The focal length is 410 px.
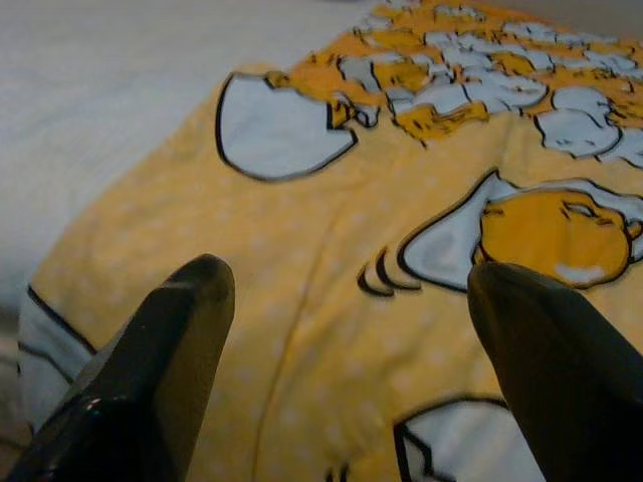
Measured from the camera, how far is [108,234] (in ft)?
1.000

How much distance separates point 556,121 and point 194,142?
0.432 metres

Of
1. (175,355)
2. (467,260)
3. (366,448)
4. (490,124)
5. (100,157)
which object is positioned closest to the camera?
(175,355)

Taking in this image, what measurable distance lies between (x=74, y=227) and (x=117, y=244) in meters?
0.046

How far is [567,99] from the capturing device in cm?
57.3

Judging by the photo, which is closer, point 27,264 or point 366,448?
point 366,448

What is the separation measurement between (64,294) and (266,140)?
0.204 meters

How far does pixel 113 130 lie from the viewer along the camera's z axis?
0.424m

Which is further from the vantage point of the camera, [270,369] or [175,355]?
[270,369]

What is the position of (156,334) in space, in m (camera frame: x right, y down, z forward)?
(-0.026, 0.016, 0.065)

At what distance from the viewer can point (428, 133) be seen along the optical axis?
440 millimetres

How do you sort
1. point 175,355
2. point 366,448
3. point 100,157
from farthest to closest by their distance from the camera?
1. point 100,157
2. point 366,448
3. point 175,355

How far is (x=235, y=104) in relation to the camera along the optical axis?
0.391 meters

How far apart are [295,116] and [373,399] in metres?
0.265

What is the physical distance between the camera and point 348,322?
0.252m

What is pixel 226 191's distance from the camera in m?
0.331

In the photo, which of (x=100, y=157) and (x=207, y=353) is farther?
(x=100, y=157)

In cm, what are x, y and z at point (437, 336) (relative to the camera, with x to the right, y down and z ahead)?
(7.3, 6.1, 24.8)

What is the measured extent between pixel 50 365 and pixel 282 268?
0.179m

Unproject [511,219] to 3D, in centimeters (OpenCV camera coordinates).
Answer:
(15.4, -1.4, 32.1)

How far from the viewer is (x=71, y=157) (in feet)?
1.259

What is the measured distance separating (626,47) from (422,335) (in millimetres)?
1023

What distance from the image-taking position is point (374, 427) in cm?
23.7
